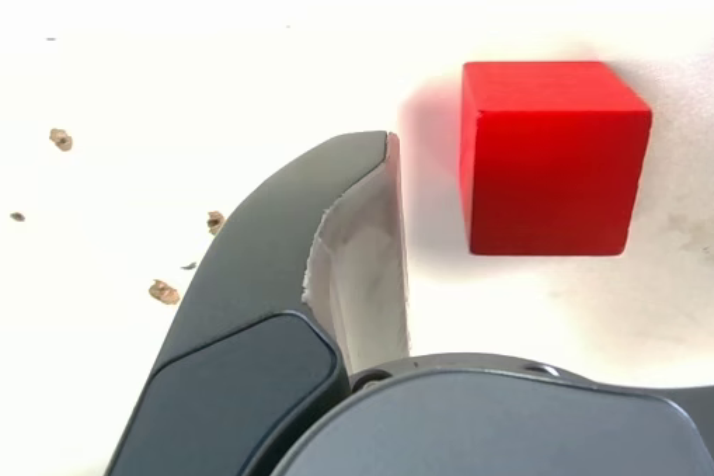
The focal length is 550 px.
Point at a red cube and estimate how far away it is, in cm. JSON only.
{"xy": [554, 138], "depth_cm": 12.6}
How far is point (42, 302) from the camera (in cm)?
20.9
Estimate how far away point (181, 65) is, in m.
0.16
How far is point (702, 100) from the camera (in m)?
0.16
